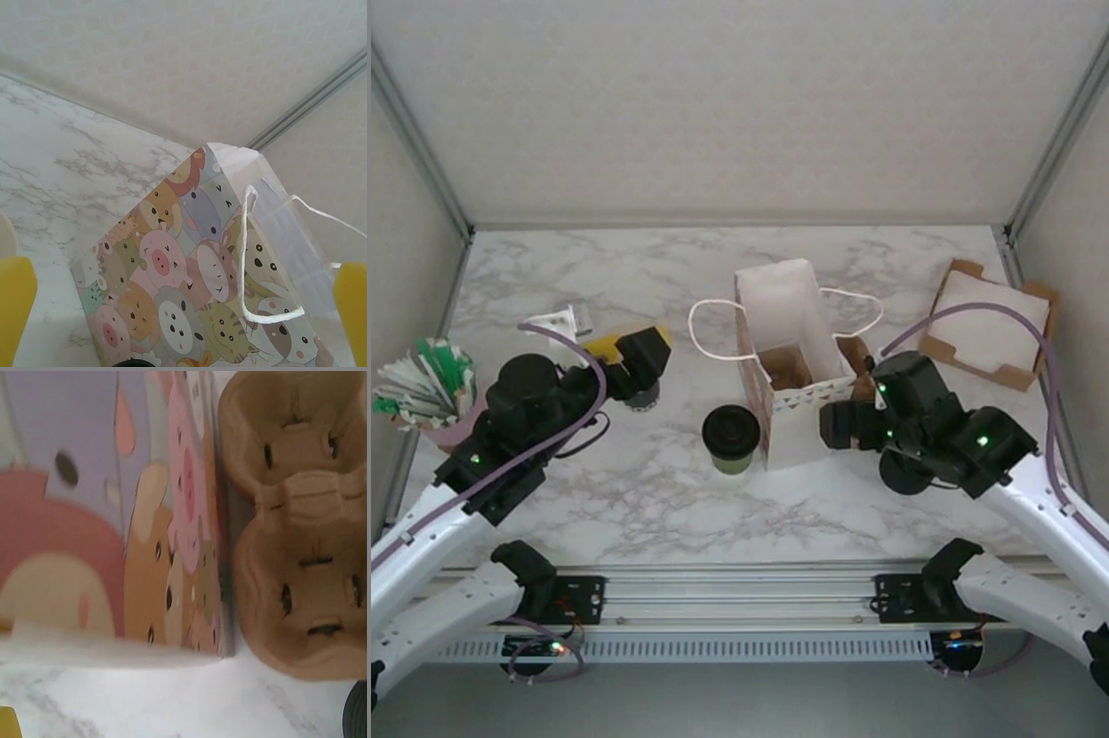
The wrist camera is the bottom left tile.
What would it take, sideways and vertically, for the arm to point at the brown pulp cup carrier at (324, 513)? 7.5 cm to the right / 1.6 cm up.
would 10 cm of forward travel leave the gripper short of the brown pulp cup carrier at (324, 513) Yes.
